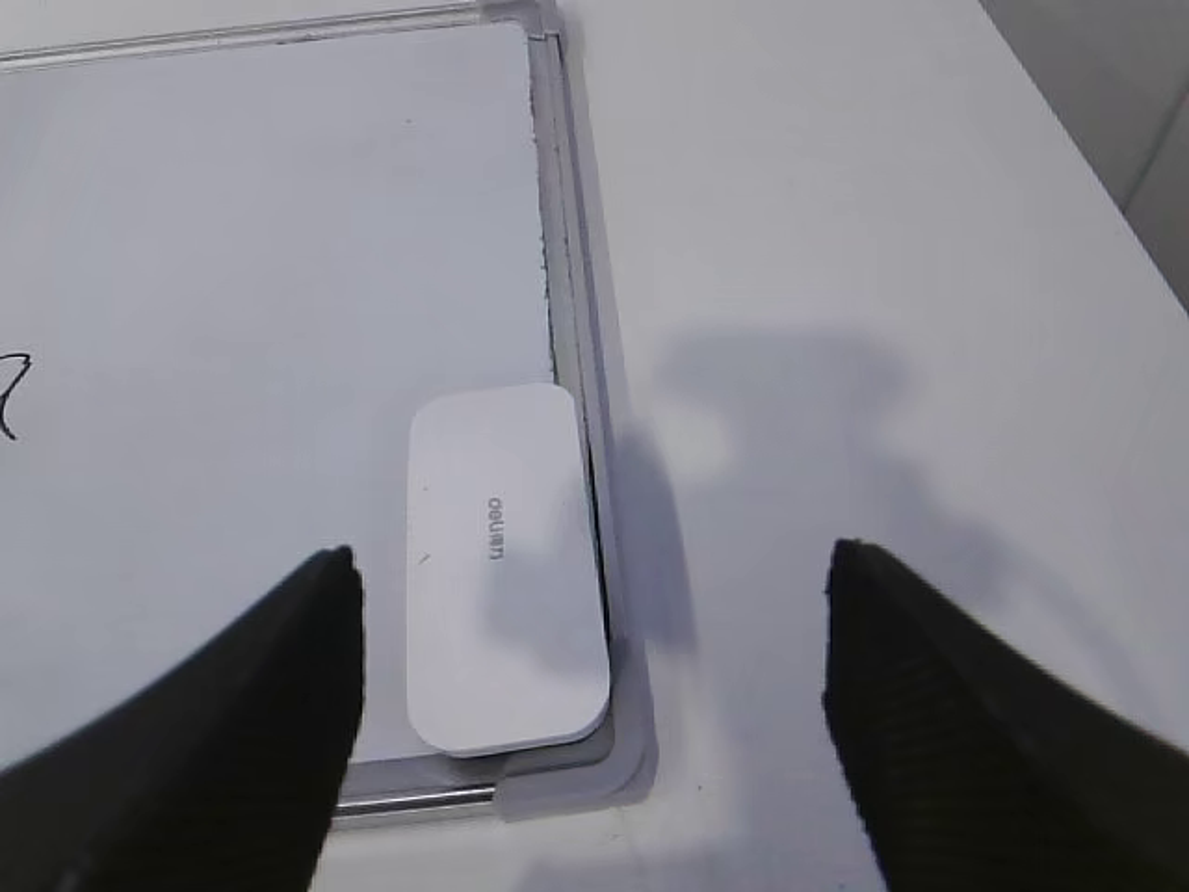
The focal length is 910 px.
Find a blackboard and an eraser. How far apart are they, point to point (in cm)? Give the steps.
Blackboard: pixel (277, 222), depth ~ 44.5 cm
Eraser: pixel (506, 569), depth ~ 29.2 cm
Difference in the image plane ~ 19.1 cm
Depth difference = 44.5 - 29.2 = 15.3 cm
Total distance = sqrt(difference in the image plane**2 + depth difference**2) = sqrt(19.1**2 + 15.3**2) = 24.5 cm
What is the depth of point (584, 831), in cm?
28.0
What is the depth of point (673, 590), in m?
0.325
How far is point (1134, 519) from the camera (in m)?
0.333
